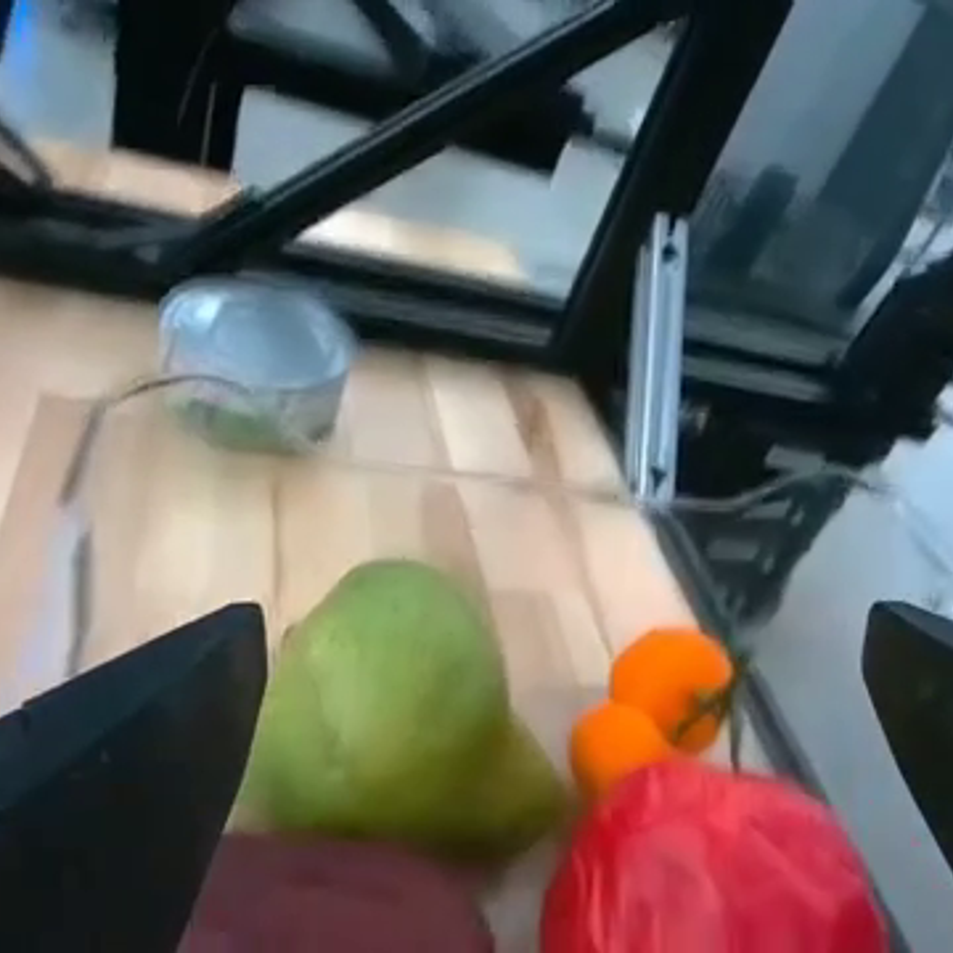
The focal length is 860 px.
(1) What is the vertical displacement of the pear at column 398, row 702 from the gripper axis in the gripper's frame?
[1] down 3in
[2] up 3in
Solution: [1] down 3in
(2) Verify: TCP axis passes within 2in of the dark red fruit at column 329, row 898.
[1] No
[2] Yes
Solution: [1] No
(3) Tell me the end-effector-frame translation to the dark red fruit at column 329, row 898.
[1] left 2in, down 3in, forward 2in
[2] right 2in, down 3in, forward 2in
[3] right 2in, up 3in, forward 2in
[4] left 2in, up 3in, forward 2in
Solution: [1] left 2in, down 3in, forward 2in
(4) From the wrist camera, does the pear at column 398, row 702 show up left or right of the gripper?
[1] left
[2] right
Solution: [1] left
